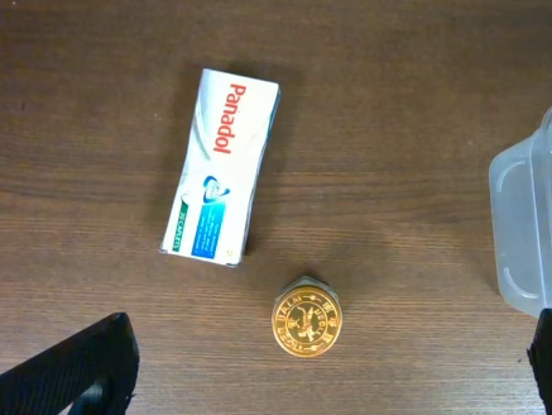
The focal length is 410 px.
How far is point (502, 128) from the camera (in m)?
0.31
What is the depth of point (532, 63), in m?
0.32
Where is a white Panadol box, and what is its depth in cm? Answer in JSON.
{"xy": [238, 99], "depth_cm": 26.7}
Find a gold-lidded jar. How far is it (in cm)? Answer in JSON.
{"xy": [307, 314], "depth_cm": 23.1}
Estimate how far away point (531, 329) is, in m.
0.29
